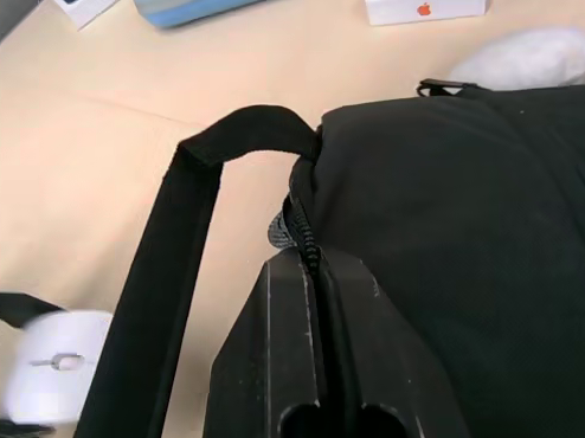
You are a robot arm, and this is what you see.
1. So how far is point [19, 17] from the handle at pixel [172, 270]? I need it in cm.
77.1
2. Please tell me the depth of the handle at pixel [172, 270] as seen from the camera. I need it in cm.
10.7
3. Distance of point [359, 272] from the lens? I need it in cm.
7.9
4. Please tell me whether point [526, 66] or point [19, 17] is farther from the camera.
point [19, 17]
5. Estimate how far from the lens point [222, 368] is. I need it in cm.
6.5
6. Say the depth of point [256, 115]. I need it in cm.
12.4
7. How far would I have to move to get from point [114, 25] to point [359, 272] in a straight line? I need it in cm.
56.9
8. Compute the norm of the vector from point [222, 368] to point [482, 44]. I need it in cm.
31.1
